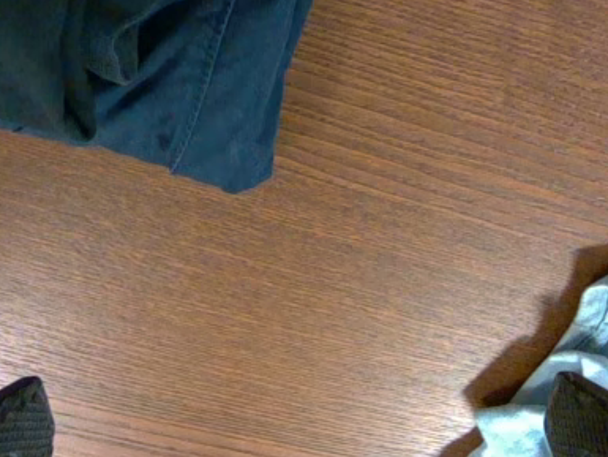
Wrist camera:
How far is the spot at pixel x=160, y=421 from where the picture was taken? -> In this image, the depth of the spot at pixel x=160, y=421 is roughly 0.264 m.
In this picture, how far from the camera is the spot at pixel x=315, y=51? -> Along the camera's viewing axis, the spot at pixel x=315, y=51 is 0.214 m out.
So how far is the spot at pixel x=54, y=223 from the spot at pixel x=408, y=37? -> The Euclidean distance from the spot at pixel x=54, y=223 to the spot at pixel x=408, y=37 measures 0.179 m.
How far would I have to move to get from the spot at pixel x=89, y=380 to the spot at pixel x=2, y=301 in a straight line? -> Measured point to point, the spot at pixel x=89, y=380 and the spot at pixel x=2, y=301 are 0.057 m apart.
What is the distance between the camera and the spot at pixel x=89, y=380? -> The distance from the camera to the spot at pixel x=89, y=380 comes out to 0.258 m.
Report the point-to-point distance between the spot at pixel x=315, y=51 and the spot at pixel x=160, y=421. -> The real-world distance between the spot at pixel x=315, y=51 and the spot at pixel x=160, y=421 is approximately 0.196 m.
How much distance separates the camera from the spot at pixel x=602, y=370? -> The distance between the lens and the spot at pixel x=602, y=370 is 0.238 m.
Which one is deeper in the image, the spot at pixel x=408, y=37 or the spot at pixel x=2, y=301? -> Of the spot at pixel x=2, y=301 and the spot at pixel x=408, y=37, the more distant from the viewpoint is the spot at pixel x=2, y=301.
